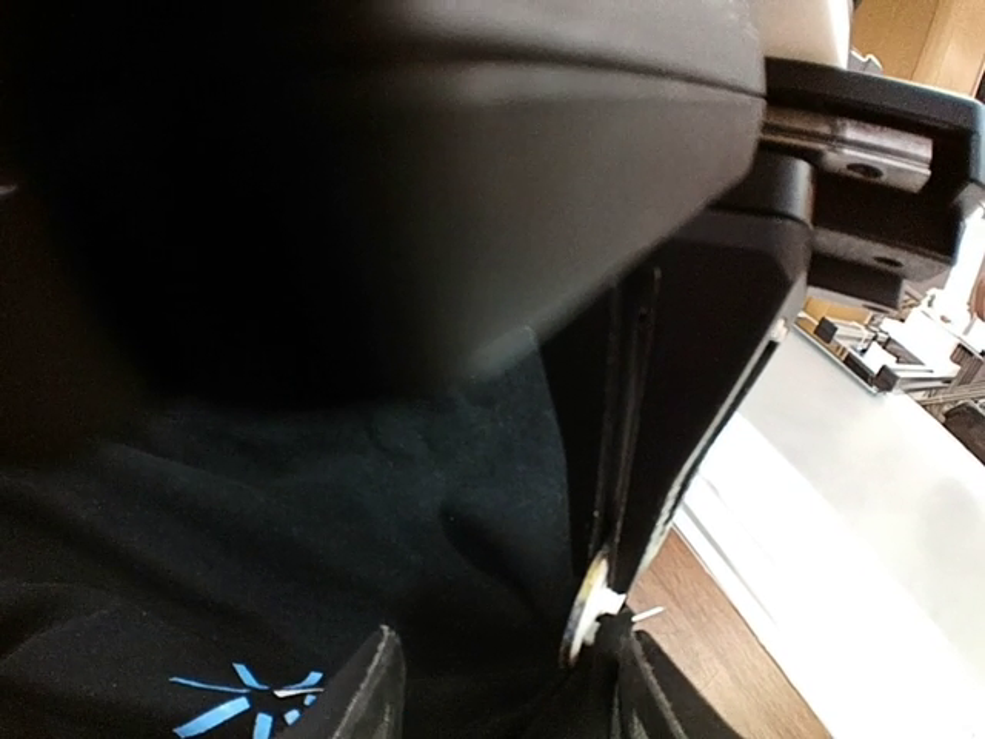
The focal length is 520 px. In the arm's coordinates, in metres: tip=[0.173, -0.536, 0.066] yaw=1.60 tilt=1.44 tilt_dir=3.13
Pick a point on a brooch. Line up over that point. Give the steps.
Brooch: pixel (587, 611)
Spot straight below the gripper: (462, 725)
Error right in the image ≈ 0.014 m
Error up in the image ≈ 0.008 m
Image right, in the arm's axes = (cos(yaw), sin(yaw)) = (cos(1.60), sin(1.60)) = (-0.029, 1.000)
Image up, in the arm's axes = (-sin(yaw), cos(yaw)) = (-1.000, -0.029)
Move = error right * image right + error up * image up = 0.014 * (-0.029, 1.000) + 0.008 * (-1.000, -0.029) = (-0.008, 0.014) m
New position = tip + move = (0.173, -0.536) + (-0.008, 0.014) = (0.165, -0.522) m
Distance to move = sqrt((-0.008)^2 + 0.014^2) = 0.016 m
Lined up before the move (within 0.02 m)? 0.016 < 0.02, so yes
